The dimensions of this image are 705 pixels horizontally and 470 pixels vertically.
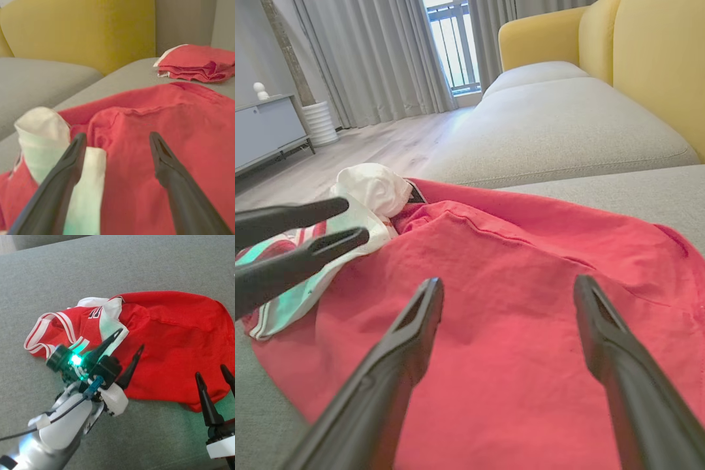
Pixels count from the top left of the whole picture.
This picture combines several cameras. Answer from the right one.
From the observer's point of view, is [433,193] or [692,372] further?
[433,193]

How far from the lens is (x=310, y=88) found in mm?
3200

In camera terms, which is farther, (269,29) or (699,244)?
(269,29)

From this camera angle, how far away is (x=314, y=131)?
3151 mm

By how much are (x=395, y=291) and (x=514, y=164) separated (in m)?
0.437

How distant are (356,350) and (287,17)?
419.2cm

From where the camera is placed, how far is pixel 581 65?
7.085ft

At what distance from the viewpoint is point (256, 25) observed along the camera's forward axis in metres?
2.968

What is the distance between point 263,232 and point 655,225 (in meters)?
0.259

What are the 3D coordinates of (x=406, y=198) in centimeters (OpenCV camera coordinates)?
(-5.0, -2.9, 26.7)

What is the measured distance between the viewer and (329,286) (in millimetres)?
232

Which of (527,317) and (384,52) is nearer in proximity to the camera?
(527,317)

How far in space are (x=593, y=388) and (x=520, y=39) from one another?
108.92 inches

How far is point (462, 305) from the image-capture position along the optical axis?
201 millimetres

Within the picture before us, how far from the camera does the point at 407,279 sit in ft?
0.698

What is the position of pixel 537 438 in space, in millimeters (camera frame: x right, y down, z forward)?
(30, 92, 135)

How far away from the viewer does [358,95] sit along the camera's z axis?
3.756 metres
